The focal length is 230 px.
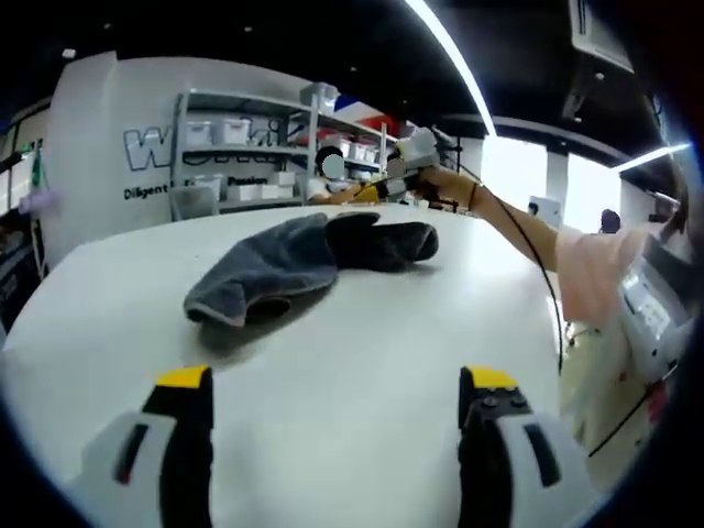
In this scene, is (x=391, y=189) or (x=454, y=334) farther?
(x=391, y=189)

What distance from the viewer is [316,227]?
1.142 feet

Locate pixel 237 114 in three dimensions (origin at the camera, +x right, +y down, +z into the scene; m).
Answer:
(-1.289, -1.774, 2.095)

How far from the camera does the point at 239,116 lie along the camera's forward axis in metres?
2.125

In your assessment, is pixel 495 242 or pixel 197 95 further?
pixel 197 95

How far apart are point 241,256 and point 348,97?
4.444 meters

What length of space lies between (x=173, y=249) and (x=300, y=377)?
49.4 cm

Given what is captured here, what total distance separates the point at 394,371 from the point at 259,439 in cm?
12.3

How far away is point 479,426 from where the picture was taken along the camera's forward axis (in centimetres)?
5.7

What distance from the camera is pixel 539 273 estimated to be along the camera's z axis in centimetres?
44.5

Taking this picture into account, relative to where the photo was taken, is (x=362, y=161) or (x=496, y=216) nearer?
(x=496, y=216)

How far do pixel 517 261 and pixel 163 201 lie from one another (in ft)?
9.201

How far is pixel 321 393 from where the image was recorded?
0.512 feet

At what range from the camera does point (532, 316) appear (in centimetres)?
25.7

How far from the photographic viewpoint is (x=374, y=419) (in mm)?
134

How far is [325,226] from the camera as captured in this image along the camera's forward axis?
0.360 m

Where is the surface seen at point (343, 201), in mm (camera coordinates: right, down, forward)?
(-13, -414, 1492)
